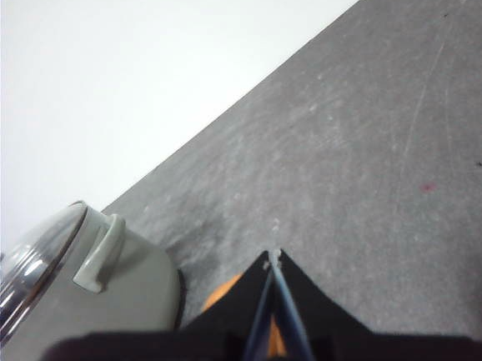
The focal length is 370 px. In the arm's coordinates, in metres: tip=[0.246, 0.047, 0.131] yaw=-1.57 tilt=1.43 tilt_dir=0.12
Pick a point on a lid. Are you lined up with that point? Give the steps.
Lid: at (30, 263)
Going straight down, the gripper lands: below the picture
Offset right in the picture ≈ -0.355 m
Offset up in the picture ≈ 0.226 m
Picture right, in the arm's axes = (cos(yaw), sin(yaw)) = (cos(-1.57), sin(-1.57)) = (0.001, -1.000)
Picture up, in the arm's axes = (-sin(yaw), cos(yaw)) = (1.000, 0.001)
Move = offset right * picture right + offset up * picture up = -0.355 * (0.001, -1.000) + 0.226 * (1.000, 0.001) = (0.226, 0.355) m
Goal = tip + move = (0.246, 0.047) + (0.226, 0.355) = (0.472, 0.402) m
Distance to move = sqrt(0.226^2 + 0.355^2) = 0.421 m
Lined up (within 0.02 m)? 0.421 >= 0.02, so no
